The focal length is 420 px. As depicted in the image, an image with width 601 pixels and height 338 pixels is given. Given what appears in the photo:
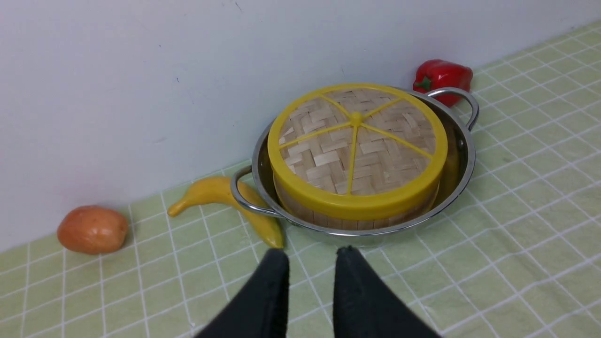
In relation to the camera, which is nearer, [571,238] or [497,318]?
[497,318]

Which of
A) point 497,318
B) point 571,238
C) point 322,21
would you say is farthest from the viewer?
point 322,21

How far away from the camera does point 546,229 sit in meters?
0.494

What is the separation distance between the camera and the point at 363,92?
0.565 metres

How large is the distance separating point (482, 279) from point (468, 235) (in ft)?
0.193

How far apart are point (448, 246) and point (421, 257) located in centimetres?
3.5

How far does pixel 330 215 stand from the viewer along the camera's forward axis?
468 millimetres

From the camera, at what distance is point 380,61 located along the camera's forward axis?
642mm

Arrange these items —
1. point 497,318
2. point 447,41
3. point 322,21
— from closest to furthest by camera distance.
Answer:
point 497,318, point 322,21, point 447,41

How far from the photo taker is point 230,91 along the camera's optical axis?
1.886 feet

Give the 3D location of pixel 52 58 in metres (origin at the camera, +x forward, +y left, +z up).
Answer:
(0.462, 0.271, 0.125)

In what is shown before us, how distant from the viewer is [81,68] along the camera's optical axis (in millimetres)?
481

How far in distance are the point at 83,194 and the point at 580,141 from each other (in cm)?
68.9

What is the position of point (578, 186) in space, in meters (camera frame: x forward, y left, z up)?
(0.531, -0.344, -0.015)

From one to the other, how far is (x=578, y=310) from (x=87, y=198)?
60.8 cm

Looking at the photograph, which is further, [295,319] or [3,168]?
[3,168]

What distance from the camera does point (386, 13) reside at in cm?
59.3

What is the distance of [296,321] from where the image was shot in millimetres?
458

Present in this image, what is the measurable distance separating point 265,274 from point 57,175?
552mm

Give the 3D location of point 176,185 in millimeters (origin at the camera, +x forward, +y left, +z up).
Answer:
(638, 189, -16)

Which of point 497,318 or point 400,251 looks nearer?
point 497,318

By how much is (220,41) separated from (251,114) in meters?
0.119

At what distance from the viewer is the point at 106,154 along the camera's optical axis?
1.842 feet
